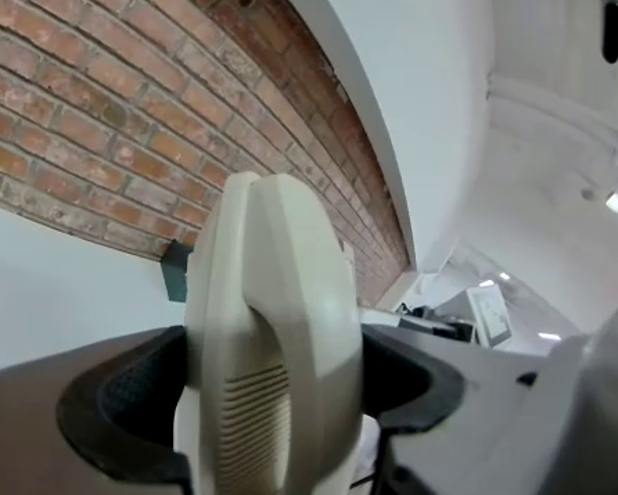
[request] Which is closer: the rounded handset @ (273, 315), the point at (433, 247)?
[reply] The rounded handset @ (273, 315)
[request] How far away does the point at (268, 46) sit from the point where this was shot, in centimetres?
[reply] 34.1 centimetres
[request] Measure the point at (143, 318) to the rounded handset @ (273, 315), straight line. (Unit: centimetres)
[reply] 38.6 centimetres
